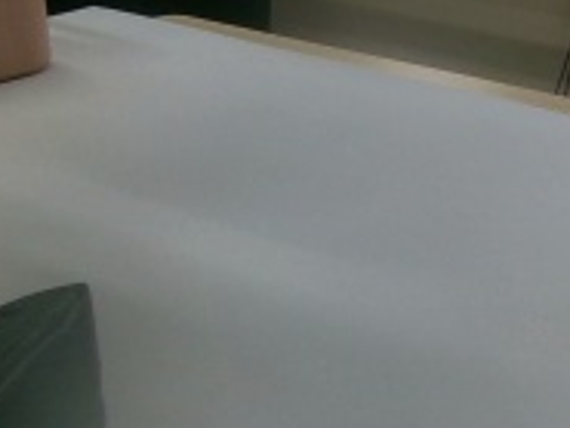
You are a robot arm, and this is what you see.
The point at (60, 130) is how far from the camera? Answer: Roughly 414 mm
Where along the depth axis is the point at (207, 146), counting from the camera? Answer: Roughly 395 mm
Of the point at (365, 96) and the point at (180, 297), which lies nearer to the camera? Answer: The point at (180, 297)
Tell me: the point at (266, 254) or the point at (371, 29), which is nearer the camera? Answer: The point at (266, 254)
